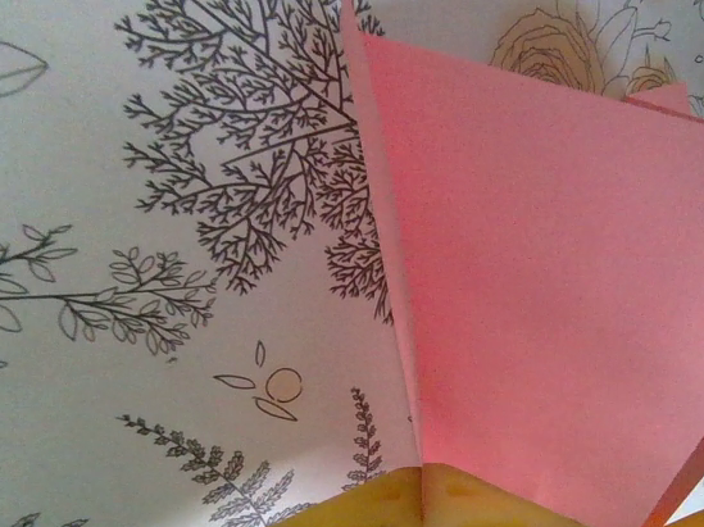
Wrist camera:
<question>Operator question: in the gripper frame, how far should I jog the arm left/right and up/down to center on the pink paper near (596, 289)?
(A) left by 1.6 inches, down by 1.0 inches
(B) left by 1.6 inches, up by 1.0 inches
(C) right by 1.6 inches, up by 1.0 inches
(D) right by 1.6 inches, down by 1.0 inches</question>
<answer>C</answer>
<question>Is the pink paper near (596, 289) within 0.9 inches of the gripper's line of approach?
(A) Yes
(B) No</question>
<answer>B</answer>
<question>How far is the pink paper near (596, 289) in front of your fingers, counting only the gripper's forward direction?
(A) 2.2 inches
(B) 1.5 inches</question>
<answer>B</answer>
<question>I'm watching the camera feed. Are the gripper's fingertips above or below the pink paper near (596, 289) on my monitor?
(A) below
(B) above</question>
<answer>A</answer>
